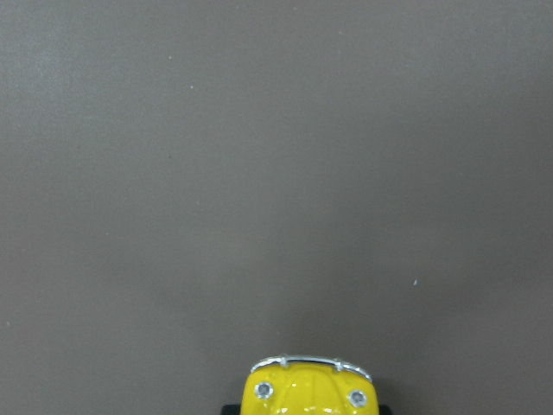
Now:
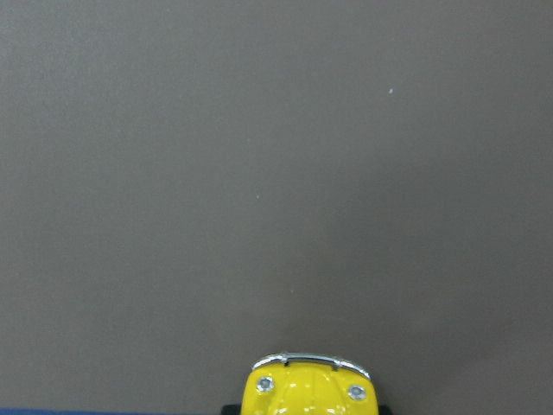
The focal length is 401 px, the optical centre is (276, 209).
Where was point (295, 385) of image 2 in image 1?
moved
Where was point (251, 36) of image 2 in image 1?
[278, 227]
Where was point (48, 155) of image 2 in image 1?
[90, 347]
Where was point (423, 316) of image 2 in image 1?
out of view
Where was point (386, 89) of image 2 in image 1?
[411, 278]
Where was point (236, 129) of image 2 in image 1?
[266, 320]
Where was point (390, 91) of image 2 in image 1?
[415, 281]
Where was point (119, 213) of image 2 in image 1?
[158, 404]
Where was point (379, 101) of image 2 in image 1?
[404, 290]
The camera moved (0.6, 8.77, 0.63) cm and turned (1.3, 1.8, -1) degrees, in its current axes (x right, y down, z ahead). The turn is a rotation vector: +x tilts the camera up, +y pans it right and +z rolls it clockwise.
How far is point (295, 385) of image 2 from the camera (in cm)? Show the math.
Match in image 1: it moved, so can't triangulate
Depth by eye ≈ 13.7 cm
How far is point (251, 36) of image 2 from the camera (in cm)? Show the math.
Match in image 1: (278, 227)
Lens distortion: small
Corrected for the turn = (278, 227) rotated by (-1.3, -1.8, 1) degrees = (265, 236)
Disparity in y = 236 - 36 = 200 px
Pixels from centre = 236 - 209 = 27 px
Depth = (focal length × move down - pixels from centre × move ahead) / disparity = (401 × 8.77 - 27 × 0.63) / 200 = (3516.77 - 17.01) / 200 = 3499.76 / 200 = 17.5 cm
